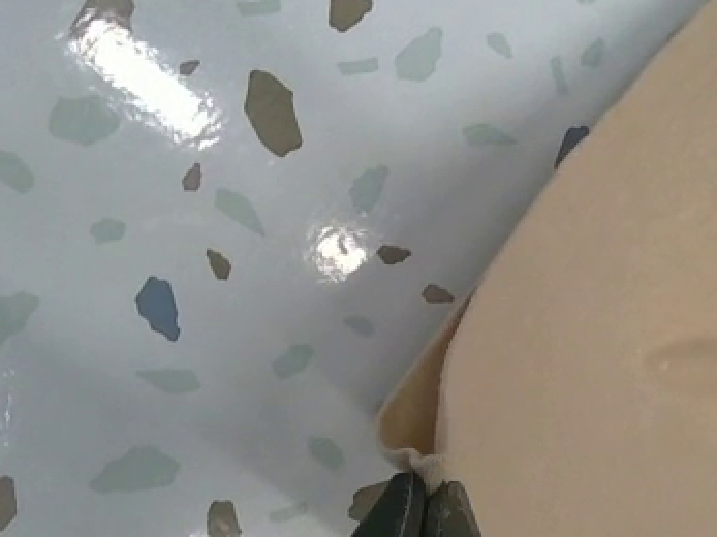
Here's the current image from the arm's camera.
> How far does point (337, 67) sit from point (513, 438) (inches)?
4.2 in.
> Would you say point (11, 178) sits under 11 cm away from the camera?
No.
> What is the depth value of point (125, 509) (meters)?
0.203 m.
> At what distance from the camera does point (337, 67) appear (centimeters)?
21.5 cm.
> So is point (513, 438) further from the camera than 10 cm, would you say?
Yes.
